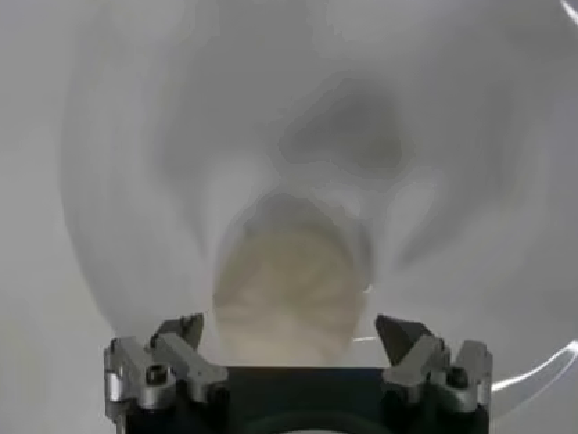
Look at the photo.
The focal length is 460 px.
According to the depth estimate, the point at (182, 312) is 26.7 cm from the camera.
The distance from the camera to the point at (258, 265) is 26.3 cm.
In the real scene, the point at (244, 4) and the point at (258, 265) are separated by 14.3 cm, point to point.
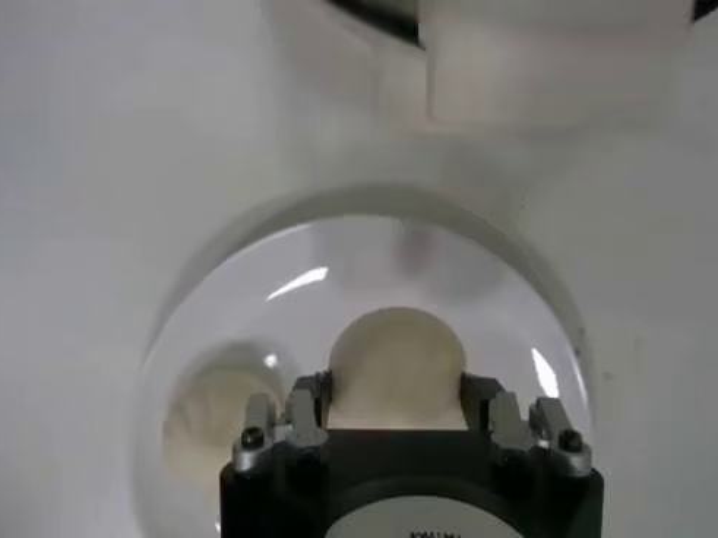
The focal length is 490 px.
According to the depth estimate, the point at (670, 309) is 34.6 cm from the camera.
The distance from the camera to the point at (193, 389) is 31.3 cm.
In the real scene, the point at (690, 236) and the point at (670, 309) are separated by 5.5 cm, point to point.
